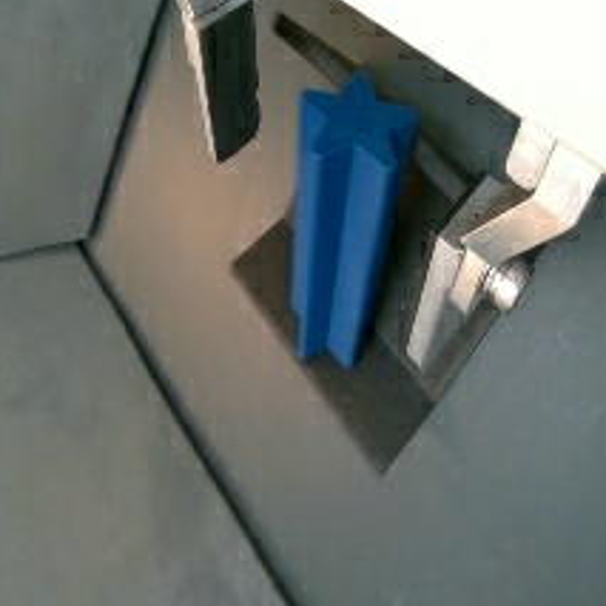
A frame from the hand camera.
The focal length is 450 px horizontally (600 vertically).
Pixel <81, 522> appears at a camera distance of 309 mm.
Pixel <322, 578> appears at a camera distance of 284 mm.
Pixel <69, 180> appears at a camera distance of 361 mm.
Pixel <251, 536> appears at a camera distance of 314 mm.
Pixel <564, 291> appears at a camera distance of 199 mm.
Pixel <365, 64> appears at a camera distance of 241 mm.
